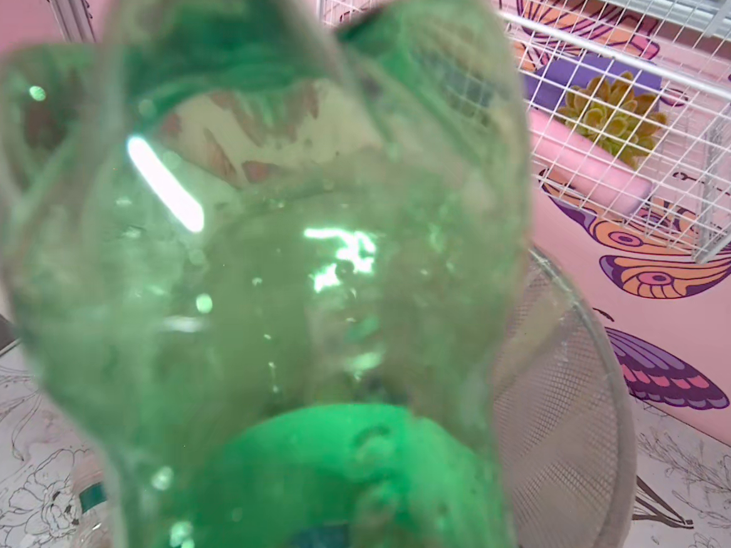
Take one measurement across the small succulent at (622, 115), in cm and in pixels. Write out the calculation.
Actual size ≈ 5.2 cm
Edges: (582, 88), (656, 137)
Size in pixels = √((656 − 582)² + (137 − 88)²) = 89 px
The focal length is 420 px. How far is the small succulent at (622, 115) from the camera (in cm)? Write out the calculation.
Depth = focal length × actual size / size in pixels = 420 × 5.2 / 89 = 24.5 cm
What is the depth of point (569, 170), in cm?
25.3
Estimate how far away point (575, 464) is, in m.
0.24
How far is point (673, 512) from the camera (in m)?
0.48
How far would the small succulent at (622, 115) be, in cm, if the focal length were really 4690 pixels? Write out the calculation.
Depth = focal length × actual size / size in pixels = 4690 × 5.2 / 89 = 274.0 cm
